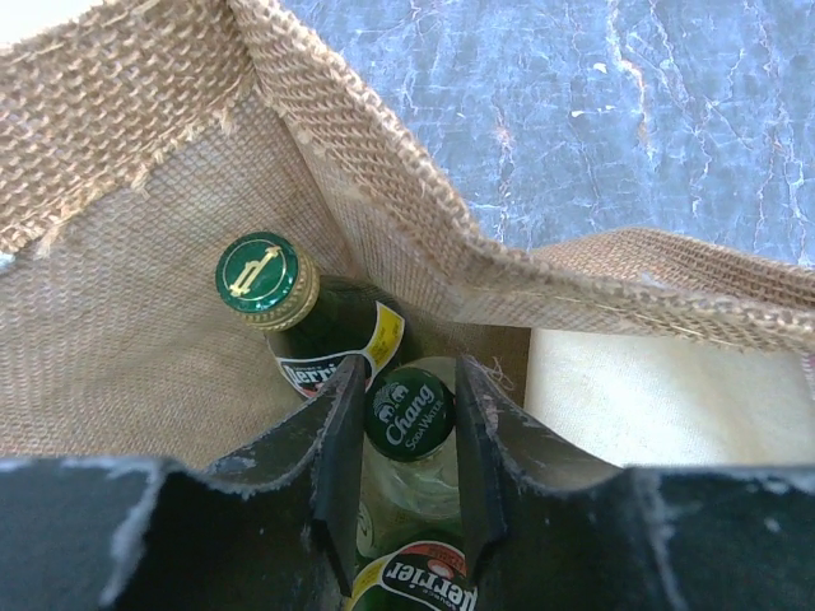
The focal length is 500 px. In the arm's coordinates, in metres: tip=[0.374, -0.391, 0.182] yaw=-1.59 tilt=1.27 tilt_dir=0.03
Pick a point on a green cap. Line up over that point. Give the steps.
Green cap: at (410, 410)
Where the gripper would land: (451, 436)
Offset right in the picture ~ 0.003 m
Offset up in the picture ~ -0.016 m (measured in the arm's xy plane; from this camera angle, the point appears above the landing spot)
Picture right, in the arm's axes = (cos(yaw), sin(yaw)) = (cos(-1.59), sin(-1.59)) = (-0.019, -1.000)
Picture up, in the arm's axes = (-sin(yaw), cos(yaw)) = (1.000, -0.019)
Move = offset right * picture right + offset up * picture up = 0.003 * (-0.019, -1.000) + (-0.016) * (1.000, -0.019) = (-0.016, -0.003) m
Goal = tip + move = (0.374, -0.391) + (-0.016, -0.003) = (0.358, -0.394) m
Length of the move = sqrt((-0.016)**2 + (-0.003)**2) = 0.016 m
Lined up to begin with (within 0.02 m)? 0.016 < 0.02, so yes
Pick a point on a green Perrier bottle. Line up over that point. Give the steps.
Green Perrier bottle: at (270, 283)
Where the gripper would land: (451, 436)
Offset right in the picture ~ -0.031 m
Offset up in the picture ~ 0.016 m
Picture right, in the arm's axes = (cos(yaw), sin(yaw)) = (cos(-1.59), sin(-1.59)) = (-0.019, -1.000)
Picture up, in the arm's axes = (-sin(yaw), cos(yaw)) = (1.000, -0.019)
Move = offset right * picture right + offset up * picture up = -0.031 * (-0.019, -1.000) + 0.016 * (1.000, -0.019) = (0.017, 0.031) m
Goal = tip + move = (0.374, -0.391) + (0.017, 0.031) = (0.391, -0.360) m
Length of the move = sqrt(0.017**2 + 0.031**2) = 0.035 m
Lined up to begin with (within 0.02 m)? 0.035 >= 0.02, so no
